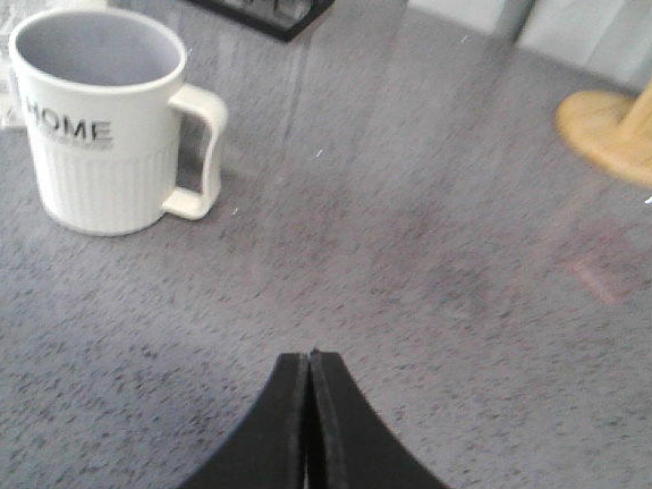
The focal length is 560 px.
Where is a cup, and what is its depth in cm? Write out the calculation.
Location: (104, 97)
Opposite edges: (29, 133), (215, 96)
Apparent size = sqrt((215 - 29)**2 + (133 - 96)**2) = 190 px
Physical size ~ 9.5 cm
Distance = focal length * physical size / apparent size = 560 * 9.5 / 190 = 28.0 cm
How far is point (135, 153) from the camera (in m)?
0.287
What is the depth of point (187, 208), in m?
0.331
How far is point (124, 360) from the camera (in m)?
0.270
